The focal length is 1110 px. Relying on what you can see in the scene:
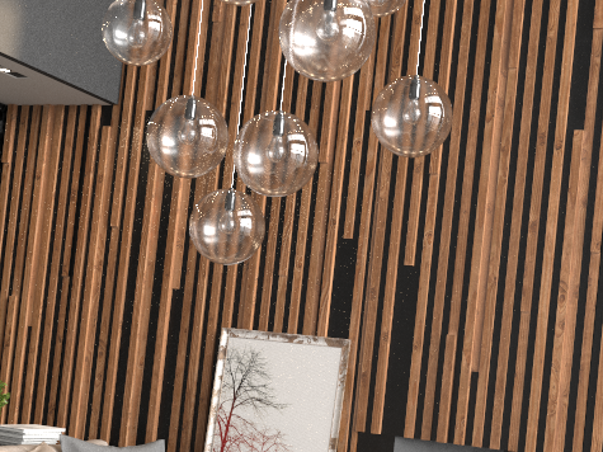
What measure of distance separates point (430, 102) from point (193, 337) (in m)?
2.97

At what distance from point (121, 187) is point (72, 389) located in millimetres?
1161

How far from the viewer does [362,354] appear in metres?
5.49

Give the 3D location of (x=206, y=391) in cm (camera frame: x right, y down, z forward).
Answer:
(-50, 87, 580)

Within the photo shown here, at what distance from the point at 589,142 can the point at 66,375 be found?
3.07 m

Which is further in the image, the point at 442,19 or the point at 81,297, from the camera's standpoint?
the point at 81,297

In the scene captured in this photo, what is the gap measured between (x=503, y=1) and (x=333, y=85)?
93 cm

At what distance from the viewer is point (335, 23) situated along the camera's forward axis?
104 inches

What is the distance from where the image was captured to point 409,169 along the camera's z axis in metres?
5.55

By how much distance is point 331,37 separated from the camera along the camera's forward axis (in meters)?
2.66

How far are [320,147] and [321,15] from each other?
3.07 m

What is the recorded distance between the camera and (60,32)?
5.81 m

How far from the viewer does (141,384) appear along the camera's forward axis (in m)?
5.99

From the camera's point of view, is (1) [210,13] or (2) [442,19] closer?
(2) [442,19]

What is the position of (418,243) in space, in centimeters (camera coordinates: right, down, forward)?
(57, 9, 547)

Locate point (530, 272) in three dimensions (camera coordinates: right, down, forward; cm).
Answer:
(107, 22, 520)

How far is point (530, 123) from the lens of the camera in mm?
5324

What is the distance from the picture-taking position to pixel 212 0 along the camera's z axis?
6.17 m

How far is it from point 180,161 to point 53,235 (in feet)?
11.1

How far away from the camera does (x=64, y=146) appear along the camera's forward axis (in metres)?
6.44
